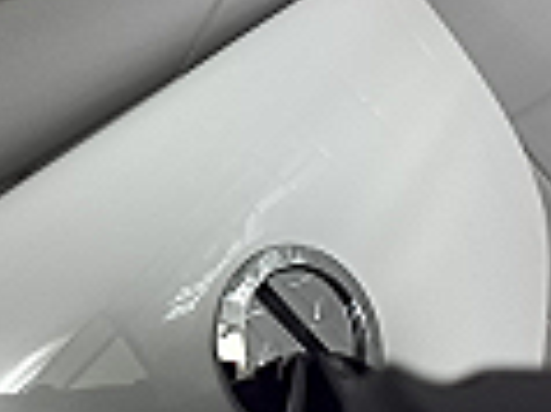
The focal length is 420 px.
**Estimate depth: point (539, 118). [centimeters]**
about 31.5 cm

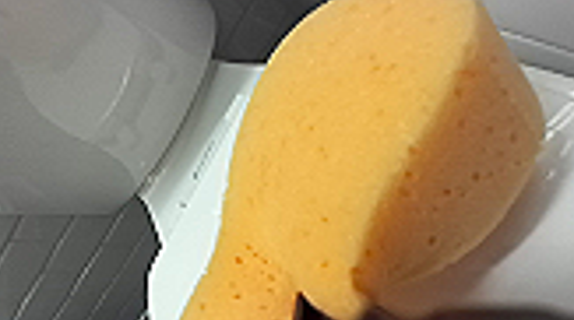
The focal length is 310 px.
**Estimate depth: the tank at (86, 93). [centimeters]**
about 31.2 cm

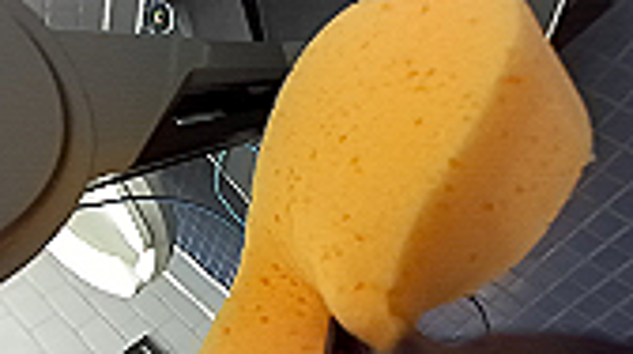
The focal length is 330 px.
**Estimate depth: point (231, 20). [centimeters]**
about 54.3 cm

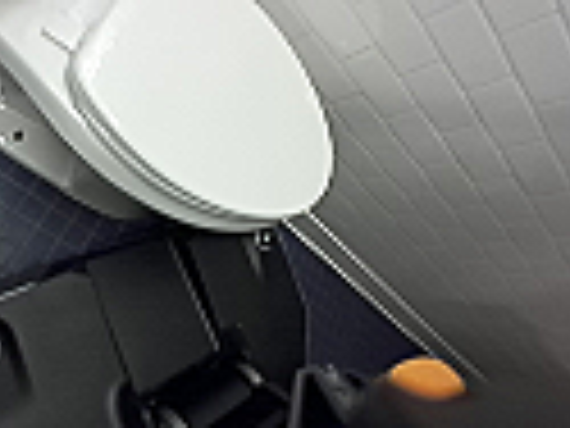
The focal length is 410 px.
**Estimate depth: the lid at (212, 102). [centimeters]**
about 58.3 cm

